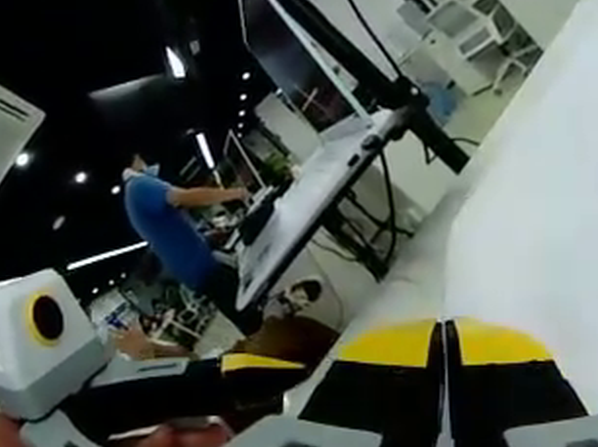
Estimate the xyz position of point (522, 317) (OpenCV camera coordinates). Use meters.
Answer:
(0.136, 0.065, 0.232)

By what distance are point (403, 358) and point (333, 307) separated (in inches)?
62.04

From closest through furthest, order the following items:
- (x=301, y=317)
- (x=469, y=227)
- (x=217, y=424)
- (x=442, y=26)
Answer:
(x=217, y=424)
(x=469, y=227)
(x=301, y=317)
(x=442, y=26)

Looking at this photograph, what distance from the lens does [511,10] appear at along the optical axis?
2.197 meters

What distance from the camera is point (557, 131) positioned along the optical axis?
1.124 ft

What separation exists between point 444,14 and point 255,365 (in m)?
3.281

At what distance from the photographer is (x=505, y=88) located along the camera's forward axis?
9.082ft

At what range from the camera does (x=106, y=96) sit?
1.480m

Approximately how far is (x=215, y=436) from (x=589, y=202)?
297mm

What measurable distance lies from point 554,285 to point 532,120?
0.276 metres

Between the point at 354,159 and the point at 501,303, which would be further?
the point at 354,159

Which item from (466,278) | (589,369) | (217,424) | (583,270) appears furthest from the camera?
(466,278)

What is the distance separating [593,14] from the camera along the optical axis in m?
0.451

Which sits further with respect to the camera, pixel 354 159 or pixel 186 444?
pixel 354 159

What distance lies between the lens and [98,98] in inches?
57.50

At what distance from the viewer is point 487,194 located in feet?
1.300

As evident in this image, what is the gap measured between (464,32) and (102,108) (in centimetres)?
265.8

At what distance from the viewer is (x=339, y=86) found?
40.7cm

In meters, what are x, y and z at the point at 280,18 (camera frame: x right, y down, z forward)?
(-0.030, -0.210, 0.398)

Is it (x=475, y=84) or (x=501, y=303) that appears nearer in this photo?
(x=501, y=303)

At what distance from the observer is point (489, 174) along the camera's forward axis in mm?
423

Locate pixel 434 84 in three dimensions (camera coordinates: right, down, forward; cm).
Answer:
(132.3, -137.9, 377.8)

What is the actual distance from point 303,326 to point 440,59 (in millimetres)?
2722
